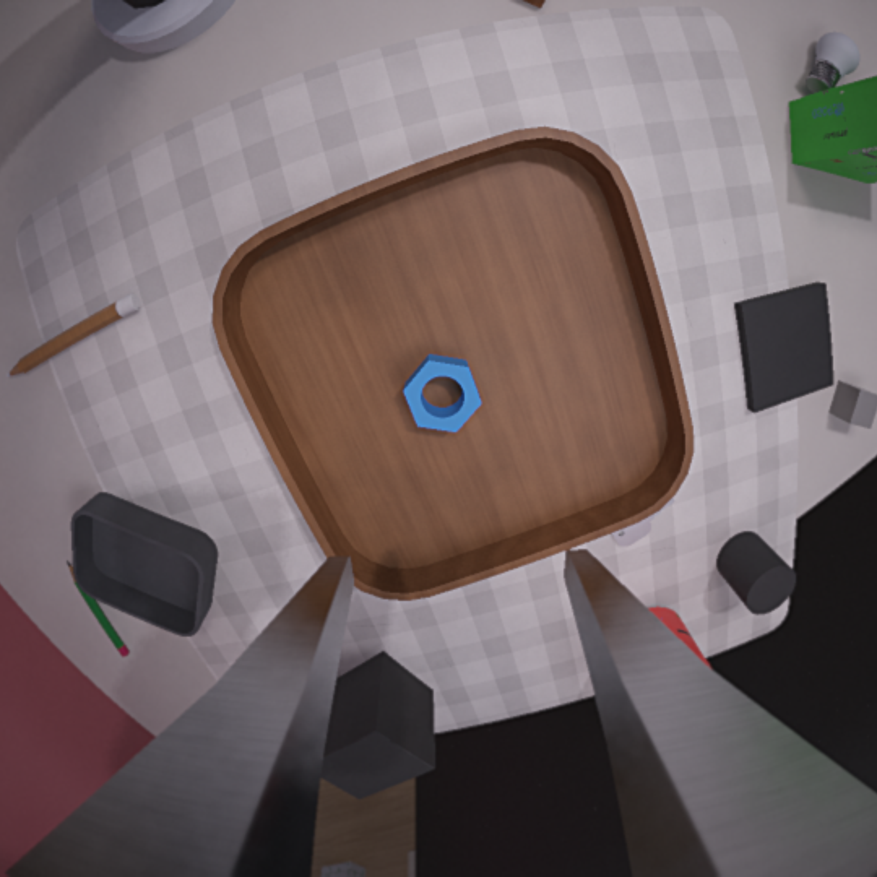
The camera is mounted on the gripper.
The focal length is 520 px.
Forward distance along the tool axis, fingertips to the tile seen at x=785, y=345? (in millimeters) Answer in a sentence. Projected onto the approach axis, the distance from the fingertips to the tile seen at x=785, y=345 comes to 152 mm.
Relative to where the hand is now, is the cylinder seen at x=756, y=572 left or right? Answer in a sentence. With the gripper as reference, the cylinder seen at x=756, y=572 sits to the right.
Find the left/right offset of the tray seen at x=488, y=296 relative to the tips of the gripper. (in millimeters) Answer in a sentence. Lining my fingers up with the tray seen at x=488, y=296 takes a sideways move of 17 mm right.
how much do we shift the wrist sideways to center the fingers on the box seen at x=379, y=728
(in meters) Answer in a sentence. The arm's lateral step to align the jaws with the box seen at x=379, y=728 is 0.046 m left.
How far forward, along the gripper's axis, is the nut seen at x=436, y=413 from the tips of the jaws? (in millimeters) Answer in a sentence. The approach-axis offset between the TCP and the nut seen at x=436, y=413 is 140 mm.
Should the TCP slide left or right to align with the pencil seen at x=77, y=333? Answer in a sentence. Aligning the TCP with the pencil seen at x=77, y=333 requires a shift to the left.
